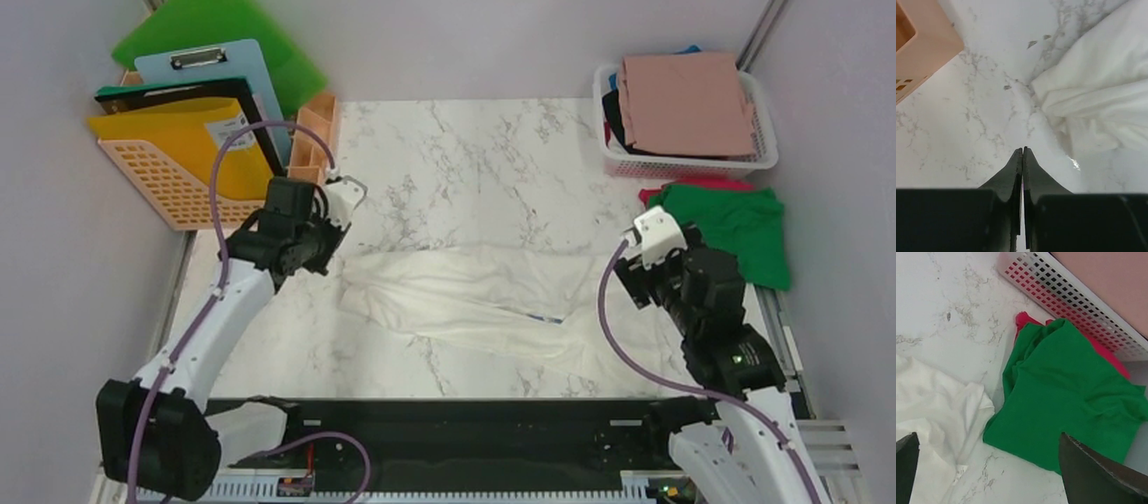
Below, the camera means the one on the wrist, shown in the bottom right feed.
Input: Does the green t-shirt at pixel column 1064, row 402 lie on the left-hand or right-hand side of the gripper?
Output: right
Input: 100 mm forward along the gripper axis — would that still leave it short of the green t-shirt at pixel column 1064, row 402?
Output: yes
